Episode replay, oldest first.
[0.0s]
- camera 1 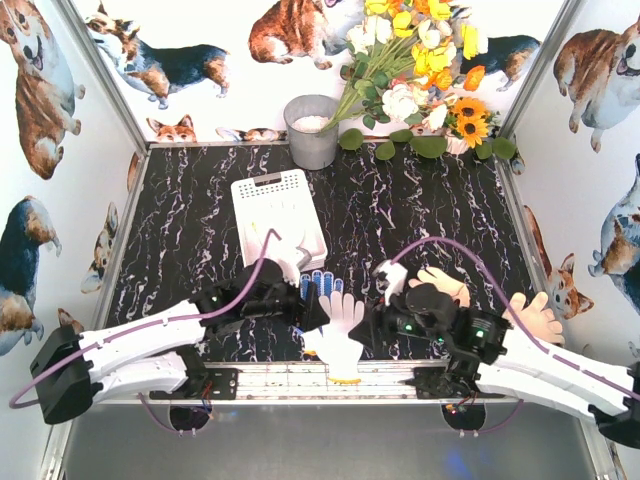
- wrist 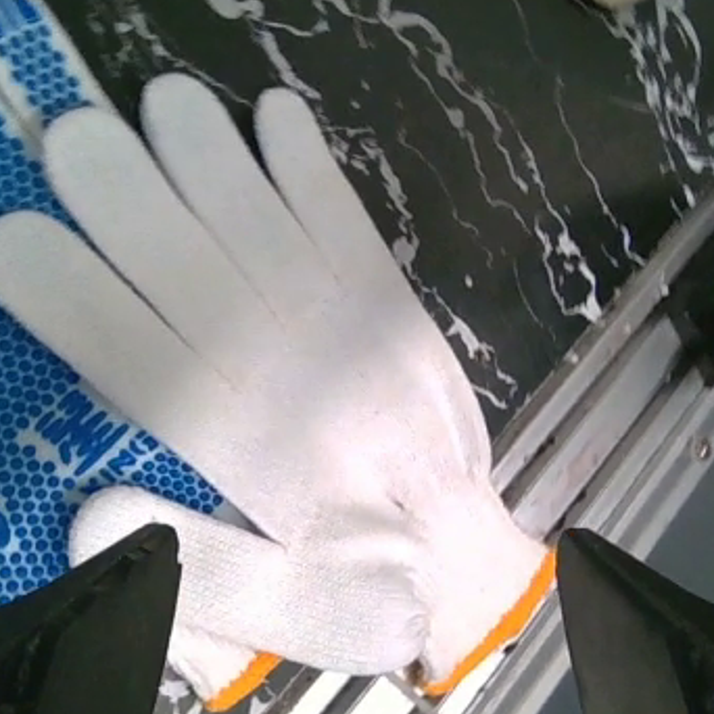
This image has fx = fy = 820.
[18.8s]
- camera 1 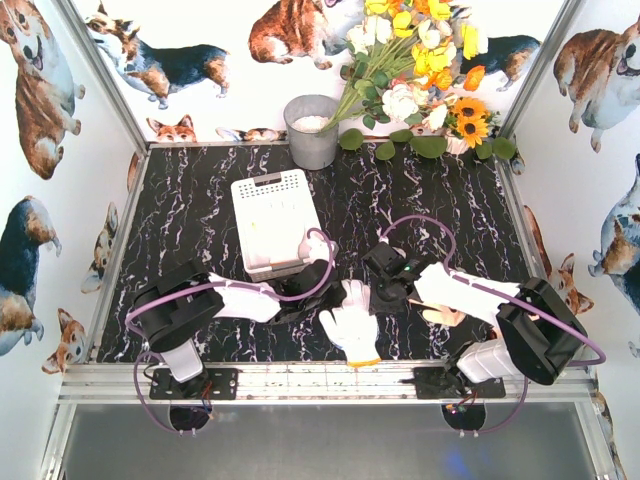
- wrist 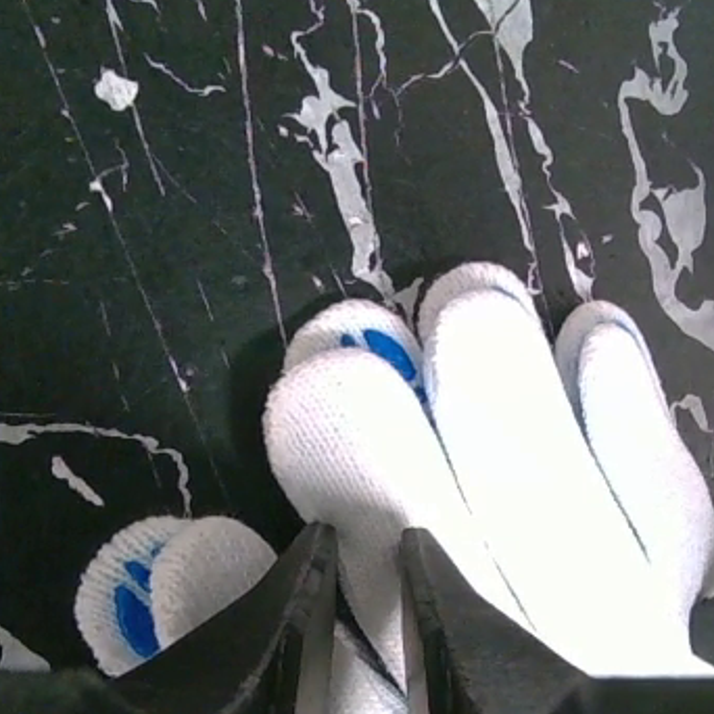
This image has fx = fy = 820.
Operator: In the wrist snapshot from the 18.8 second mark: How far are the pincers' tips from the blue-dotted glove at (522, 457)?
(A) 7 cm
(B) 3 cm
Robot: (B) 3 cm
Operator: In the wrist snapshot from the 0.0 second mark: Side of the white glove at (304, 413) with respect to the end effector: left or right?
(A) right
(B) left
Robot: (B) left
